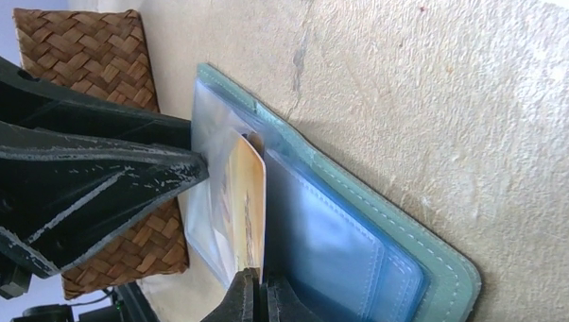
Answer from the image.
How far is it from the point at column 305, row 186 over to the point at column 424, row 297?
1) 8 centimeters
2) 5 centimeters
2
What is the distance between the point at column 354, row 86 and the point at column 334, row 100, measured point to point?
1 centimeter
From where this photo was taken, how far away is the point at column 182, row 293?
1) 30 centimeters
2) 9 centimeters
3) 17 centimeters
1
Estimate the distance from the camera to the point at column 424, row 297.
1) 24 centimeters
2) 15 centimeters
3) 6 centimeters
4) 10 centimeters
4
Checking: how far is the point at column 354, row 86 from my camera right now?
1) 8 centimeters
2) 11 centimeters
2
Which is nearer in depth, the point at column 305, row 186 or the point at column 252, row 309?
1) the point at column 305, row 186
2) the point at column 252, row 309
2
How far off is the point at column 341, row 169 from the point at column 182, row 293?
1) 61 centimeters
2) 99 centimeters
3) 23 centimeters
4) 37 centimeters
3
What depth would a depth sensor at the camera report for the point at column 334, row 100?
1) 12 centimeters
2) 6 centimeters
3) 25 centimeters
1
